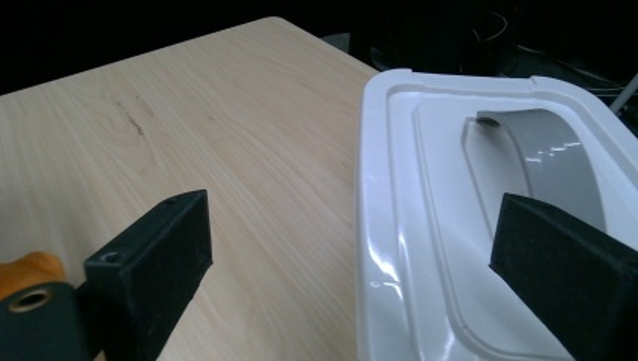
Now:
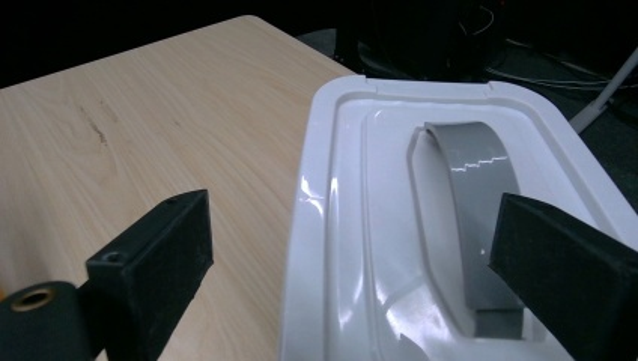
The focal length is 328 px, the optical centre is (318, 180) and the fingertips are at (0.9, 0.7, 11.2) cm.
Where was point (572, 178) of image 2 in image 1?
[625, 168]
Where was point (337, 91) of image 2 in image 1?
[387, 83]
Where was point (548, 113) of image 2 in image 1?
[594, 106]
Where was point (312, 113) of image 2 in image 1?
[365, 103]
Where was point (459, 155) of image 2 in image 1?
[531, 141]
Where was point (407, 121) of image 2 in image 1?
[456, 111]
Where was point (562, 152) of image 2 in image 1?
[612, 143]
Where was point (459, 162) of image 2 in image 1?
[531, 149]
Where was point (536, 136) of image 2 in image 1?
[583, 128]
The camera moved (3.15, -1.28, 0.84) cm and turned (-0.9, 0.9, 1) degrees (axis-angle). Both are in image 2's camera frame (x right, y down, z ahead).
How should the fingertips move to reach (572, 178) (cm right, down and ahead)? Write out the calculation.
Match in image 1: (625, 168)
Lens distortion: small
Without the rotation = (625, 168) rotated by (0.9, -0.9, -1) degrees = (615, 158)
Parallax in x = 615 - 572 = 43 px
Pixels from centre = 615 - 318 = 297 px
Depth = (focal length × move right - pixels from centre × move ahead) / parallax = (328 × 3.15 - 297 × 0.84) / 43 = (1033.2 - 249.48) / 43 = 783.72 / 43 = 18.2 cm
Right of the camera = (x - centre x) × depth / focal length = (572 - 318) × 18.2 / 328 = 14.1 cm
Down from the camera = (y - centre y) × depth / focal length = (178 - 180) × 18.2 / 328 = -0.1 cm
Offset = (right, down, depth) - fingertips = (14.1, -0.1, 18.2) - (0.9, 0.7, 11.2) = (13.2, -0.8, 7.0) cm
Is that point where the fingertips would close? no
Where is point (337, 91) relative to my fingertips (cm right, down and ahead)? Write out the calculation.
Match in image 1: (387, 83)
Lens distortion: small
Without the rotation = (387, 83) rotated by (0.9, -0.9, -1) degrees = (380, 77)
Parallax in x = 380 - 337 = 43 px
Pixels from centre = 380 - 318 = 62 px
Depth = (focal length × move right - pixels from centre × move ahead) / parallax = (328 × 3.15 - 62 × 0.84) / 43 = (1033.2 - 52.08) / 43 = 981.12 / 43 = 22.8 cm
Right of the camera = (x - centre x) × depth / focal length = (337 - 318) × 22.8 / 328 = 1.3 cm
Down from the camera = (y - centre y) × depth / focal length = (91 - 180) × 22.8 / 328 = -6.2 cm
Offset = (right, down, depth) - fingertips = (1.3, -6.2, 22.8) - (0.9, 0.7, 11.2) = (0.4, -6.9, 11.6) cm
Is that point where the fingertips would close? no
